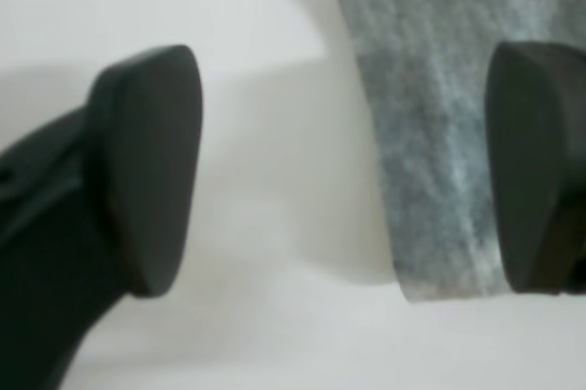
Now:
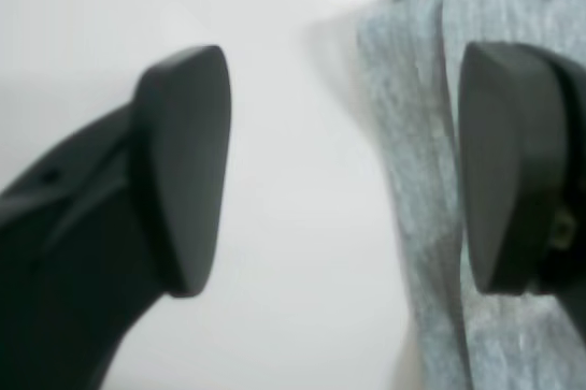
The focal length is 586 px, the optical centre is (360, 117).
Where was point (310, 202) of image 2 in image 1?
out of view
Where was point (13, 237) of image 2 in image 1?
on the gripper
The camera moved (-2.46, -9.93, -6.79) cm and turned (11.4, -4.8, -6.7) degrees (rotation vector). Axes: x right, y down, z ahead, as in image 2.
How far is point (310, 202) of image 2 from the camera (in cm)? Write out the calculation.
In image 1: out of view, so can't triangulate
Estimated depth ≈ 24.0 cm
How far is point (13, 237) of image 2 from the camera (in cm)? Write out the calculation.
In image 1: it moves with the camera, so can't triangulate
Estimated depth ≈ 6.7 cm
